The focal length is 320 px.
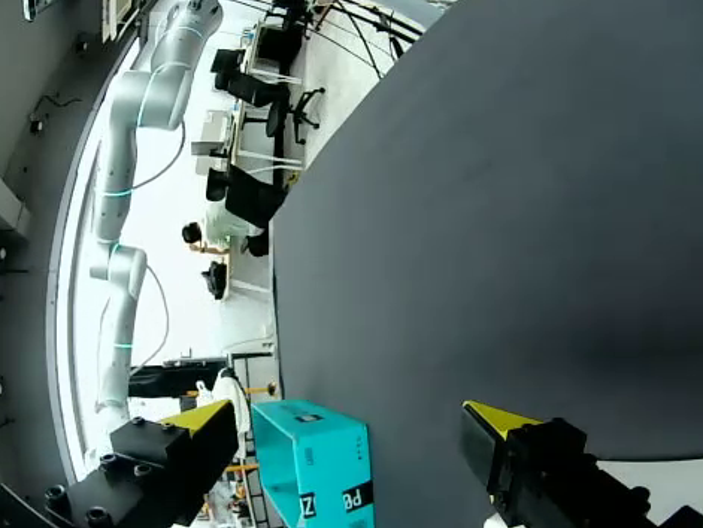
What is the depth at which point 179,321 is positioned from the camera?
113.51 inches

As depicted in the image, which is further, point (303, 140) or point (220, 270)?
point (303, 140)

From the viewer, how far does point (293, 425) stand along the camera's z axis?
22.65 inches

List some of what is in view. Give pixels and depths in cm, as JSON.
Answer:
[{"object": "dark table", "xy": [547, 191], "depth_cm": 29.0}, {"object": "teal shoebox", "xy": [324, 467], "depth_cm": 49.9}]

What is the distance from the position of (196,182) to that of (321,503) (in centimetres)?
370.1

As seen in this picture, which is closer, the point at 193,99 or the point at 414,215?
the point at 414,215

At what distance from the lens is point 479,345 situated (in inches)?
14.22

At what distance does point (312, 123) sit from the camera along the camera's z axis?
118.62 inches

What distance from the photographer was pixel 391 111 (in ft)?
1.81

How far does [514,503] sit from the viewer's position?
5.7 cm

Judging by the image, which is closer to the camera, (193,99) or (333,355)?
(333,355)

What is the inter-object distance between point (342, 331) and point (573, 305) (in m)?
0.50

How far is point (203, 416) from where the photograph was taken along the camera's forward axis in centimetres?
8.4

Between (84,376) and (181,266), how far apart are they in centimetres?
172.0

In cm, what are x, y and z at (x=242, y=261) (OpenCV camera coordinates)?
(-116.7, -3.5, 324.8)

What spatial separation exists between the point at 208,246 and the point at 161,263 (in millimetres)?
809

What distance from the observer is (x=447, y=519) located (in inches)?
13.71

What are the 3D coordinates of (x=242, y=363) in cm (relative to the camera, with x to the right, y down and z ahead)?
(-116.5, 104.5, 310.2)
